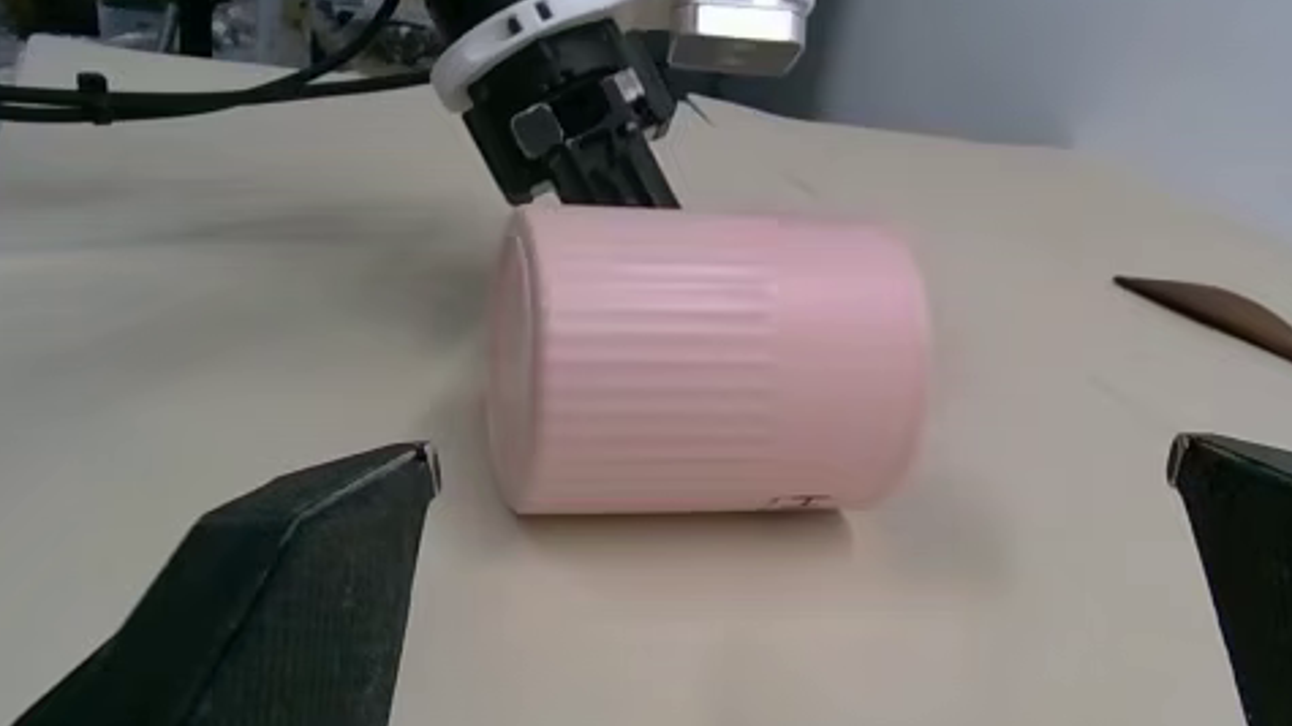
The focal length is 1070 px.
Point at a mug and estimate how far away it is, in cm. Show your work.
Location: (708, 395)
Opposite edges: (708, 216), (708, 512)
Size in the image = 512 - 216 = 296 px
Actual size ≈ 7.2 cm
Distance = focal length · actual size / size in the image = 1070 · 7.2 / 296 = 26.0 cm
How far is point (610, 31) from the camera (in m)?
0.310
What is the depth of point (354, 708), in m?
0.080
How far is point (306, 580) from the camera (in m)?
0.073
